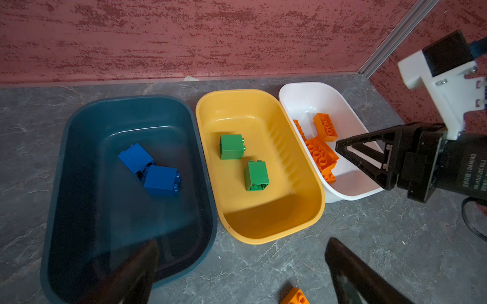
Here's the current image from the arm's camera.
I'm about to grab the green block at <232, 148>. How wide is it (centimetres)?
I'd estimate 4.4 centimetres.
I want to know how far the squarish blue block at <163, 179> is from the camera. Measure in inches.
Estimated at 9.7 inches.
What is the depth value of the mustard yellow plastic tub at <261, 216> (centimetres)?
It's roughly 28.2 centimetres from the lens.
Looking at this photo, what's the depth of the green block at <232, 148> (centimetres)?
It's about 29.7 centimetres away.
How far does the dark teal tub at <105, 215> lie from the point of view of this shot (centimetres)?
Somewhere near 23.6 centimetres.
